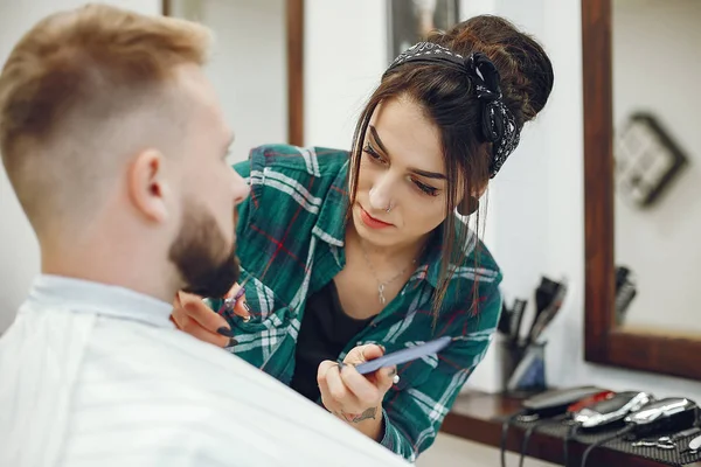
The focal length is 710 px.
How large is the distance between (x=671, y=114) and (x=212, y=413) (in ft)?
4.45

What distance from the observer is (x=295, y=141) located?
2586 millimetres

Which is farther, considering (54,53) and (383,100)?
(383,100)

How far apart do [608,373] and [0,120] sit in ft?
5.05

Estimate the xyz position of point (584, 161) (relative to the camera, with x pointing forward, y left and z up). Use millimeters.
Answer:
(1810, -601, 184)

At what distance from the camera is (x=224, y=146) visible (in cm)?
84

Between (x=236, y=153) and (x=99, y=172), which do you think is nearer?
(x=99, y=172)

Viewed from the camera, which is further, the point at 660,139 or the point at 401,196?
the point at 660,139

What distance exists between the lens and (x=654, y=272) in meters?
1.69

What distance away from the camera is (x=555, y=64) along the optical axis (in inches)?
75.2

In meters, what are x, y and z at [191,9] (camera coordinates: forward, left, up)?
(2.76, 0.62, 0.88)

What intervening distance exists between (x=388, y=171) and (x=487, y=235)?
806 millimetres

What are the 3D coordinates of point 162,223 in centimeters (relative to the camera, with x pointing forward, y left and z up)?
(79, 21, 1)

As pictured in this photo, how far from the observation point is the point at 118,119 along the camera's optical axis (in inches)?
29.7

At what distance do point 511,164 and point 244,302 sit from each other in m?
0.92

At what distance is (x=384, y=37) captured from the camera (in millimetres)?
2225

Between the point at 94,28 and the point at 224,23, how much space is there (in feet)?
6.68

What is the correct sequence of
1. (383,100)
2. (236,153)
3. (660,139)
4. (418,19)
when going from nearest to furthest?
(383,100) < (660,139) < (418,19) < (236,153)

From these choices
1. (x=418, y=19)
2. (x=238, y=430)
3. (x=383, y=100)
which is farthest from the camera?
(x=418, y=19)

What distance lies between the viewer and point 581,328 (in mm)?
1868

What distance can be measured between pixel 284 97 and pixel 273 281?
143 cm

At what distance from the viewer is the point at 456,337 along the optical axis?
1.39 m

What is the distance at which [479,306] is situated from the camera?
139 centimetres
